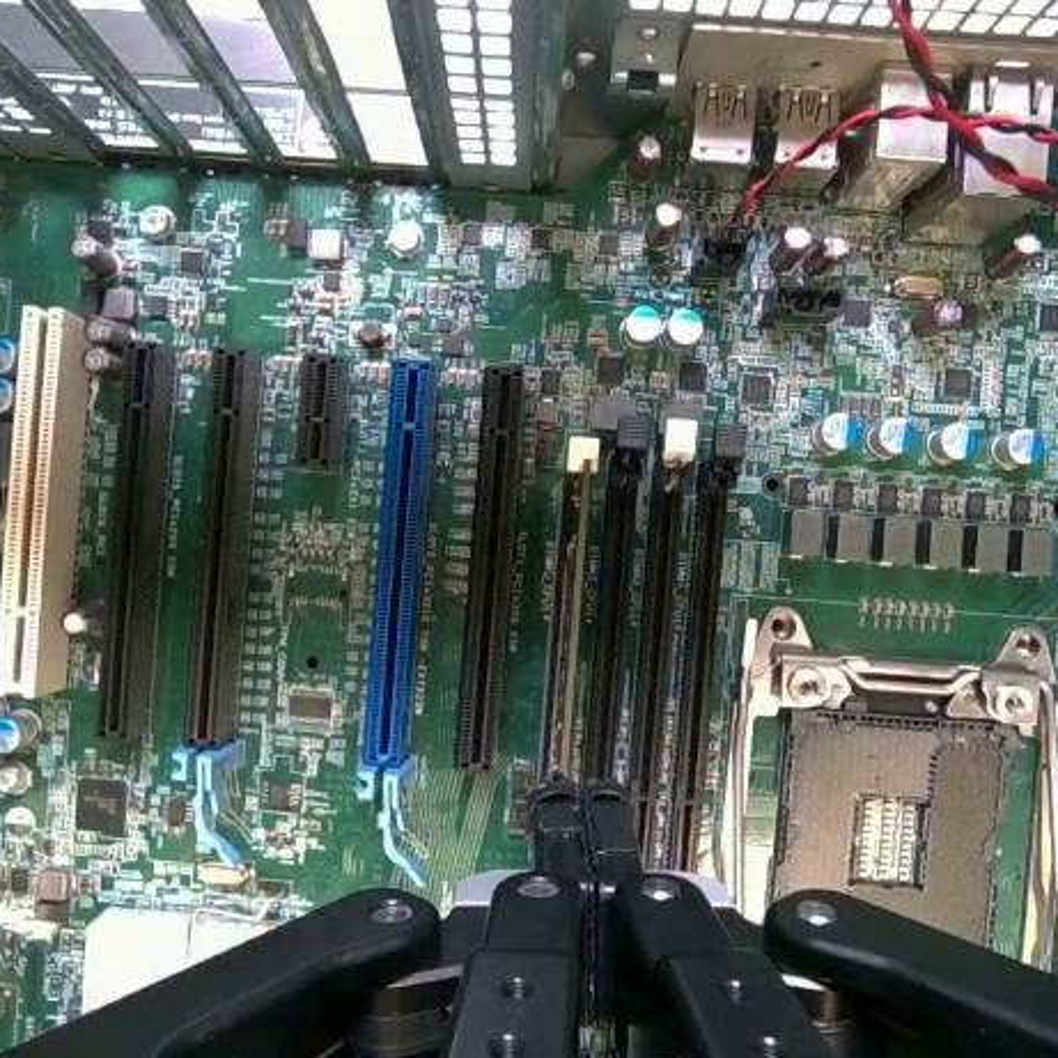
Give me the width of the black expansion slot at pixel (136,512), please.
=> 0.5 inches wide.
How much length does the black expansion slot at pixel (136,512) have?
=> It's about 3.4 inches long.
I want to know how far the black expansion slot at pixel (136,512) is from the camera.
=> About 7.9 inches from the camera.
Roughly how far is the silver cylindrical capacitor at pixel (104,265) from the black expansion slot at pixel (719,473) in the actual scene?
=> Looks like 5.7 inches.
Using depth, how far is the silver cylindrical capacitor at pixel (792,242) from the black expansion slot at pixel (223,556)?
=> The distance is about 5.6 inches.
